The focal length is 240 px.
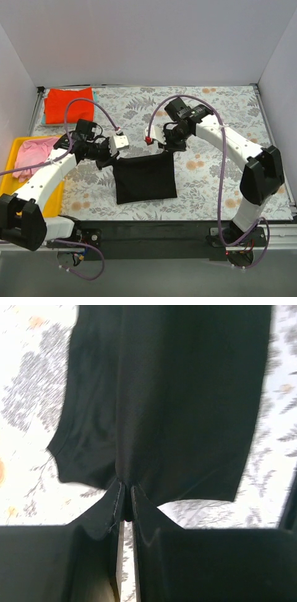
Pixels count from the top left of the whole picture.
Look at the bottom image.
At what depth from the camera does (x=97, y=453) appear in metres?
0.269

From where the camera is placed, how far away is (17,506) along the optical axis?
272mm

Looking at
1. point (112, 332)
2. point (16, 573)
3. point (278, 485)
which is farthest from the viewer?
point (278, 485)

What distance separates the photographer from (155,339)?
22.2cm

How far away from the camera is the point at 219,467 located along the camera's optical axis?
10.77 inches

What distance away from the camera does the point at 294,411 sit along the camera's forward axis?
0.276 m

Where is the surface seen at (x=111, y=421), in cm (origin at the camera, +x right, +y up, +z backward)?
(-4.0, 3.5, -26.3)

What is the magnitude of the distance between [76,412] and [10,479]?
0.367 feet

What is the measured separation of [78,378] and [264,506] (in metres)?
0.252

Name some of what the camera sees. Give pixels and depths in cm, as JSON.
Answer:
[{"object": "black cloth", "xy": [183, 397], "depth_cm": 24.8}]

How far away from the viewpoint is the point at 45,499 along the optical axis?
273mm

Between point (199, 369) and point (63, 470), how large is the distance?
0.597 ft

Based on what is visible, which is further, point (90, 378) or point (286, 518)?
point (286, 518)

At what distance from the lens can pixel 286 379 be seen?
0.897 feet

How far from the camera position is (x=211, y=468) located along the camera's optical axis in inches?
10.68

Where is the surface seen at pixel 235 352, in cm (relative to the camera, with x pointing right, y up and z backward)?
(9.1, 10.5, -26.1)

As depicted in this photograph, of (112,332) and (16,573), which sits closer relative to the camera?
(16,573)

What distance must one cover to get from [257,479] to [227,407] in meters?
0.088
